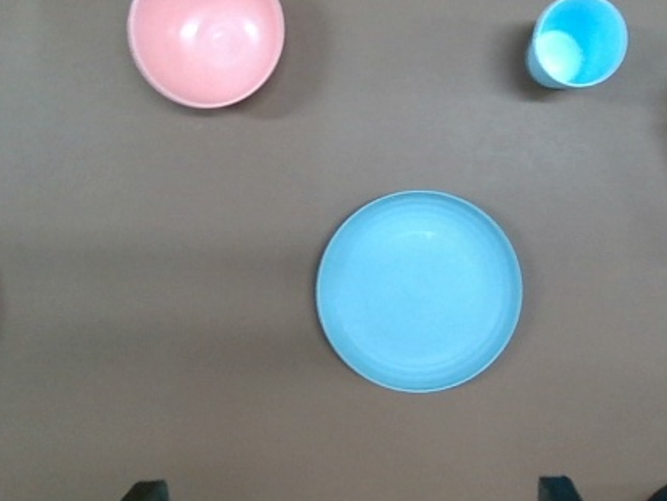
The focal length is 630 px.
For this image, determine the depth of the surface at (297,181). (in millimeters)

624 mm

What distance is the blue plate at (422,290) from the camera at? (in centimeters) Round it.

62 cm

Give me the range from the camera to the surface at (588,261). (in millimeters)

605 mm

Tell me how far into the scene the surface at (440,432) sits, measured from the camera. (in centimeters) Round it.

64 cm

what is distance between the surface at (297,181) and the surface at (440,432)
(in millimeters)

294 mm

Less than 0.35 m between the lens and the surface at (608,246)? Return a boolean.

false

